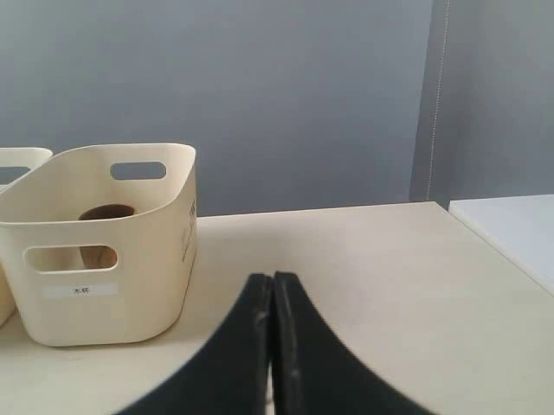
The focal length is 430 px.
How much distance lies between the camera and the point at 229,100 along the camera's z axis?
0.89 m

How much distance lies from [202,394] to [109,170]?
0.57m

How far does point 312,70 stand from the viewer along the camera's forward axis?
34.73 inches

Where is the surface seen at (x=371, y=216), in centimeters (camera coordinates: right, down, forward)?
(15.2, 4.3, 67.5)

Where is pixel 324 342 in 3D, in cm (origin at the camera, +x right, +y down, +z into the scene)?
(0.9, 2.9, 8.2)

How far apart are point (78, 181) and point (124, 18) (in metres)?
0.40

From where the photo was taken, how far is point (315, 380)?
6.8 centimetres

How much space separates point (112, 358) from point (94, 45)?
629 millimetres

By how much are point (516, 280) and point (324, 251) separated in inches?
9.06

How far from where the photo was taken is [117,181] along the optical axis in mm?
592

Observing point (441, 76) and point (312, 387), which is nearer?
point (312, 387)

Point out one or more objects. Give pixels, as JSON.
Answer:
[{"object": "wooden cup", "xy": [106, 213]}]

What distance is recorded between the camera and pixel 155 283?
1.327ft

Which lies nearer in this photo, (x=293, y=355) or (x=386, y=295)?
(x=293, y=355)

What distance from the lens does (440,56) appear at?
0.87 meters

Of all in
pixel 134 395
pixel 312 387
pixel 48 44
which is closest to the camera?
pixel 312 387

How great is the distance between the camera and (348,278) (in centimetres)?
51.8

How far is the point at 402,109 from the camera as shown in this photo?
936 mm
